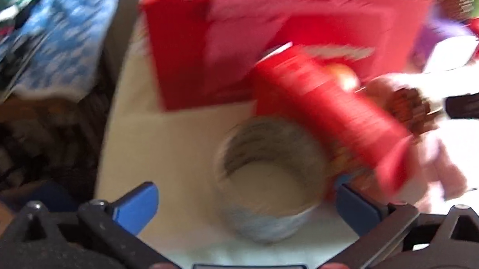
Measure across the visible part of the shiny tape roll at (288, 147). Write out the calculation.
Physical size ≈ 9.4 cm
Opposite edges: (230, 225), (304, 130)
Apparent size = √((304 - 230)² + (225 - 130)²) = 120 px
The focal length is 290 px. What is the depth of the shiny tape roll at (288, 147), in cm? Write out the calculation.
Depth = focal length · physical size / apparent size = 290 · 9.4 / 120 = 22.7 cm
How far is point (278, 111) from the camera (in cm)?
24.5
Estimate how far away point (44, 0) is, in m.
0.51
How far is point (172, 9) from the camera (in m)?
0.22
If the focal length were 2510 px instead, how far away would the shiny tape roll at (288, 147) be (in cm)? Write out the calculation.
Depth = focal length · physical size / apparent size = 2510 · 9.4 / 120 = 196.6 cm
